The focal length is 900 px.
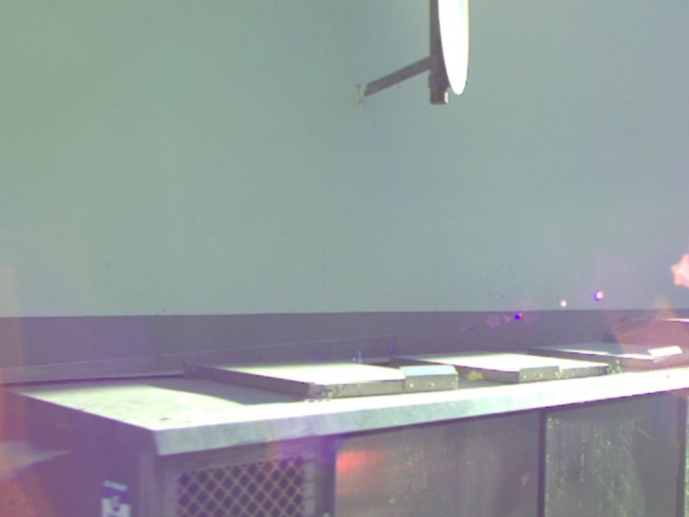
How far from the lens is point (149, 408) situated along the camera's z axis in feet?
8.05

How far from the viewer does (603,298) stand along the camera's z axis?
3.86 metres

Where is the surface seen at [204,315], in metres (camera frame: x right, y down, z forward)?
(-0.40, 0.16, 2.68)

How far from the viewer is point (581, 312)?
372cm

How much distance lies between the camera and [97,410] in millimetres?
2377

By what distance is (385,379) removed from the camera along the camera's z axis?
2578 millimetres

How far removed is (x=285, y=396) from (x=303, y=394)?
0.06 metres

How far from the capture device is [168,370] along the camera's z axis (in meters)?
2.42

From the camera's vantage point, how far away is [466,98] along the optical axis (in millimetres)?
3370

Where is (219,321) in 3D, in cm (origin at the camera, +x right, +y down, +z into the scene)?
(-36, 18, 270)

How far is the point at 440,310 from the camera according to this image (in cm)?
325

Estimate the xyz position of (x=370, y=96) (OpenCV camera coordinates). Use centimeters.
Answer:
(10, -52, 310)

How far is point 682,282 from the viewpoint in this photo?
424 cm
